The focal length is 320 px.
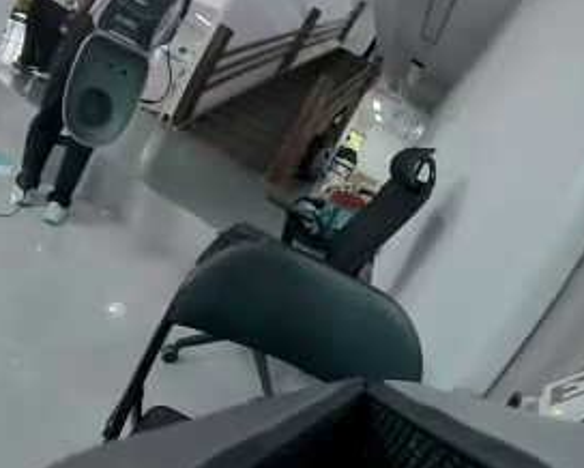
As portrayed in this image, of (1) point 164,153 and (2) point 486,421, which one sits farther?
(1) point 164,153

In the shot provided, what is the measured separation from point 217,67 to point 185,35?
617mm

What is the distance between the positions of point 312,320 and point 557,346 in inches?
15.45

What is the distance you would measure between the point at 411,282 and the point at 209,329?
0.83 meters

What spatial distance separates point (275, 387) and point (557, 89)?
1.46 meters

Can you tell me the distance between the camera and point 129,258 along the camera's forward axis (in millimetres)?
1670

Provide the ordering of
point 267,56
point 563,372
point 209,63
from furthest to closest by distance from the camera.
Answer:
point 267,56
point 209,63
point 563,372

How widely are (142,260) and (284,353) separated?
1.42 metres

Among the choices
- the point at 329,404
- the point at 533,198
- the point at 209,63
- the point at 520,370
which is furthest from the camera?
the point at 209,63

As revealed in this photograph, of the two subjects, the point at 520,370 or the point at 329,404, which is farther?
the point at 520,370

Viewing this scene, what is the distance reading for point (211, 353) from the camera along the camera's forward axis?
4.383 ft

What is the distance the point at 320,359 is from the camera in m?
0.52

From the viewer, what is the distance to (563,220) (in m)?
0.40

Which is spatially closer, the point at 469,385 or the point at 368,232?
the point at 469,385

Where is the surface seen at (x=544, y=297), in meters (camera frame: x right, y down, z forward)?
(0.406, 0.109, 0.422)

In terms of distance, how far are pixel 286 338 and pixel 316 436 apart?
18.26 inches

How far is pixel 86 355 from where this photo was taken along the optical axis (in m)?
1.07

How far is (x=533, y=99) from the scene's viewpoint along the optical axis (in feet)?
2.42

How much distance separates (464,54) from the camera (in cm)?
331.1

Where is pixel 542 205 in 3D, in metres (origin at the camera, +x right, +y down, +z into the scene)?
(0.445, -0.053, 0.470)

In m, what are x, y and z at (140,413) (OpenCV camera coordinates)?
(-0.296, 0.333, 0.564)

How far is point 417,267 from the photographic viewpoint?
3.730 ft

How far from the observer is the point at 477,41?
2.92 meters
